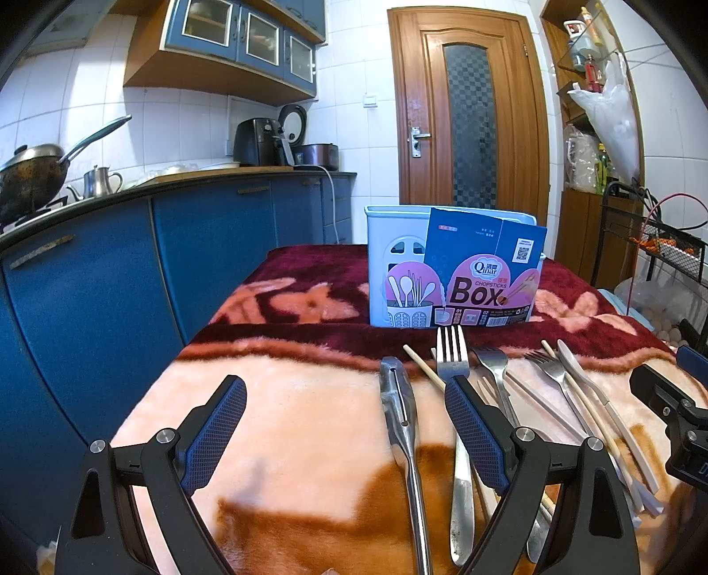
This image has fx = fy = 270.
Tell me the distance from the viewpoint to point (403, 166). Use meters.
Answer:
It's about 1.344 m away.
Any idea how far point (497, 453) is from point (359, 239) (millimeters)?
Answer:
That's roughly 1641 mm.
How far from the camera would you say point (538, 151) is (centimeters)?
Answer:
The camera is 103.0 cm from point (538, 151).
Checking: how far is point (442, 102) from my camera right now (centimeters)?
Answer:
Depth: 110.7 cm.
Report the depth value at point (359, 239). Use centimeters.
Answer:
The depth is 164.3 cm.
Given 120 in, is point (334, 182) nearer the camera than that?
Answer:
yes
